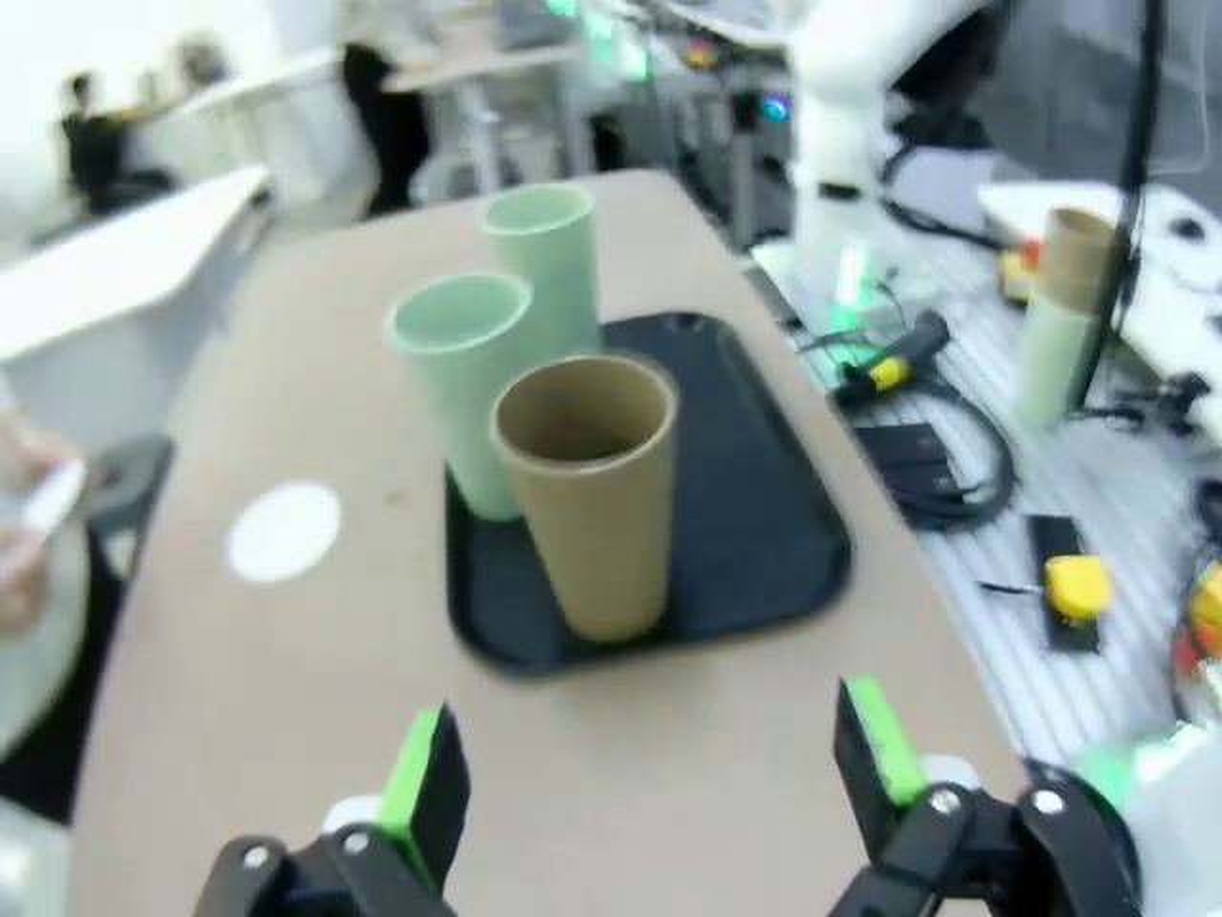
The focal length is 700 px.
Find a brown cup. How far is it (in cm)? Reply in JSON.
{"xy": [590, 497], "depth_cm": 30.5}
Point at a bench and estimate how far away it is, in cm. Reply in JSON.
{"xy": [1032, 497], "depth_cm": 63.4}
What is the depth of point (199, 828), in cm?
33.4
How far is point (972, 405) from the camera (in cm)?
72.5
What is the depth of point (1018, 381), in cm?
70.9
